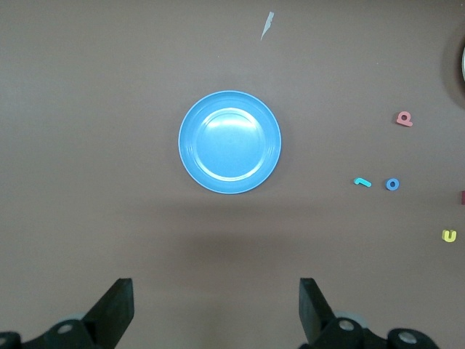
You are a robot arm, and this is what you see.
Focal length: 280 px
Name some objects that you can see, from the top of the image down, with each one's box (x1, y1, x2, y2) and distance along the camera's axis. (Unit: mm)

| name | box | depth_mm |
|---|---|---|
| blue plate | [179, 91, 281, 194] | 561 |
| red plastic piece | [396, 111, 413, 127] | 552 |
| cyan plastic piece | [354, 177, 372, 188] | 567 |
| cyan plastic piece | [386, 178, 400, 191] | 568 |

